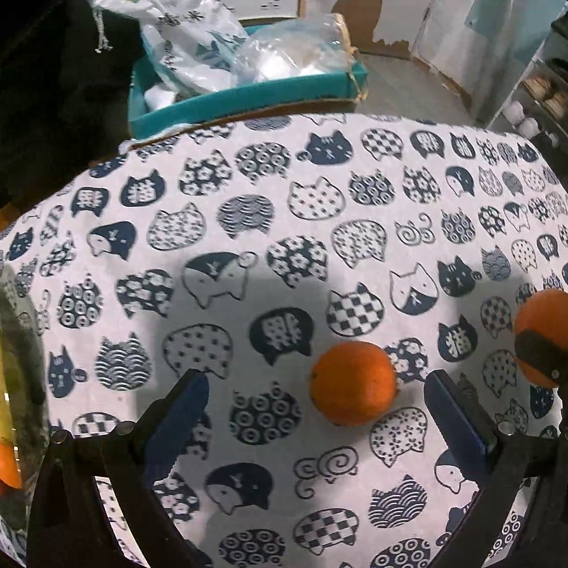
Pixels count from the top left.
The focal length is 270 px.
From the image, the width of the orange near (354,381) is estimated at 1.7 inches.
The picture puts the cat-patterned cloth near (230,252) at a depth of 6.6 inches.
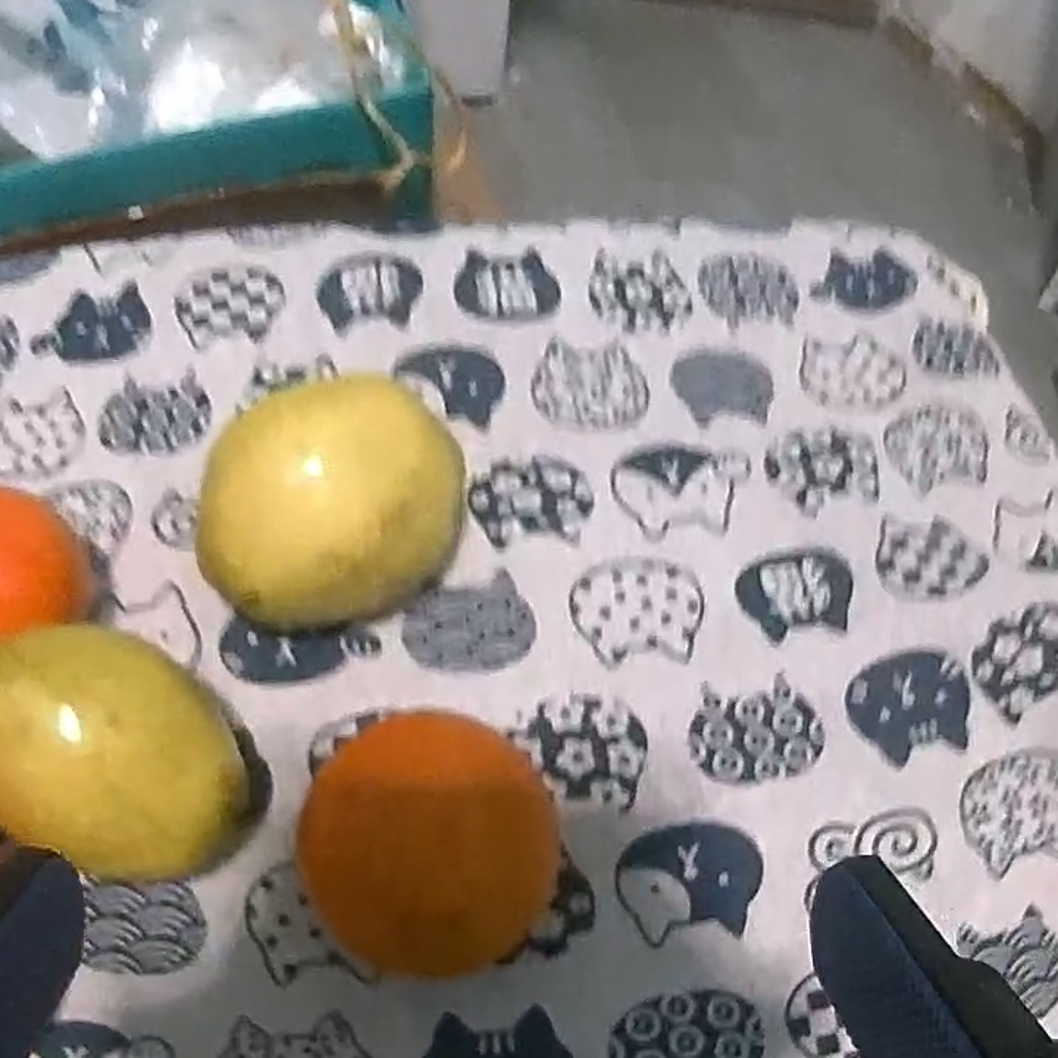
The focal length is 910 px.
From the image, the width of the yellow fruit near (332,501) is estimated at 2.9 inches.
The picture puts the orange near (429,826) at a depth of 7.7 inches.
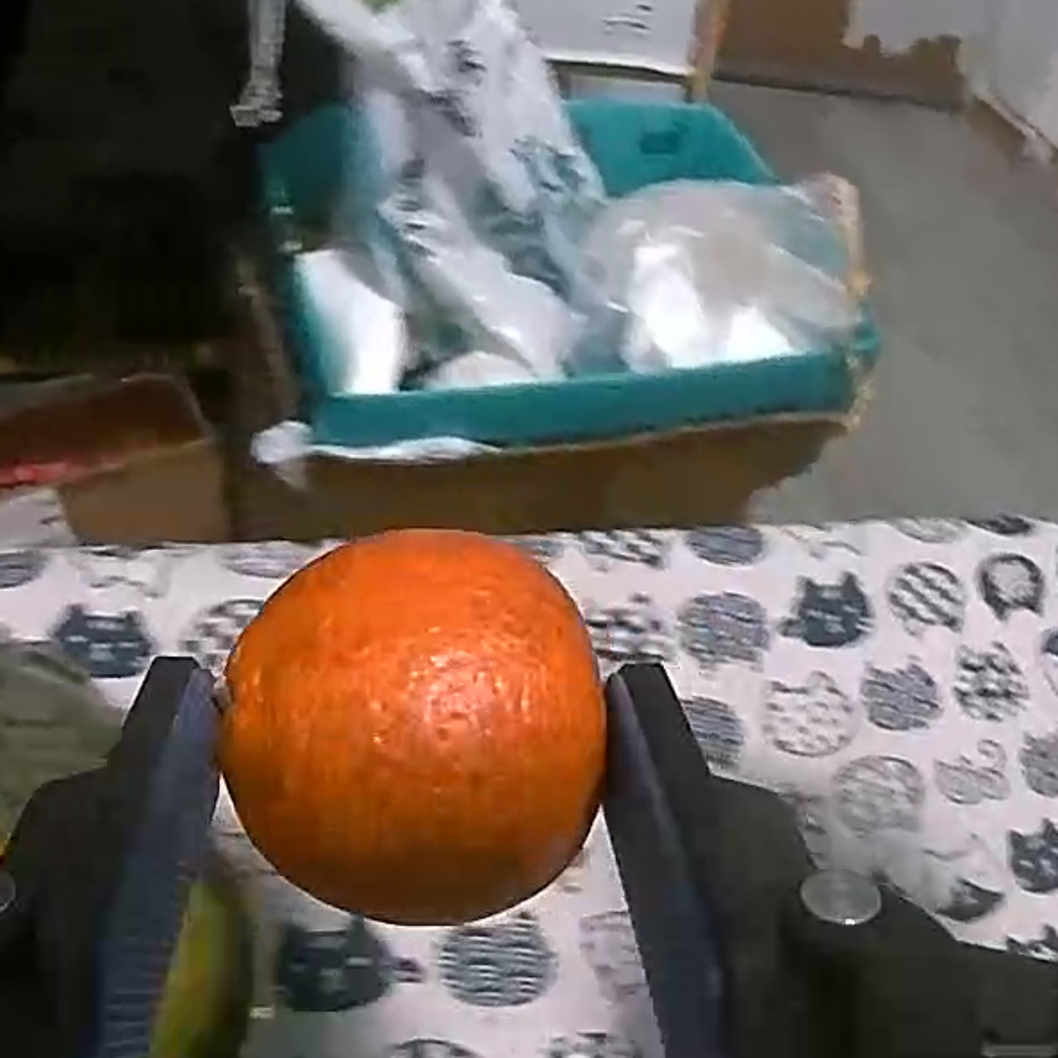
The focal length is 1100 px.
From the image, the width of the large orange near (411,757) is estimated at 1.6 inches.
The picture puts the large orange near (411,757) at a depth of 4.1 inches.
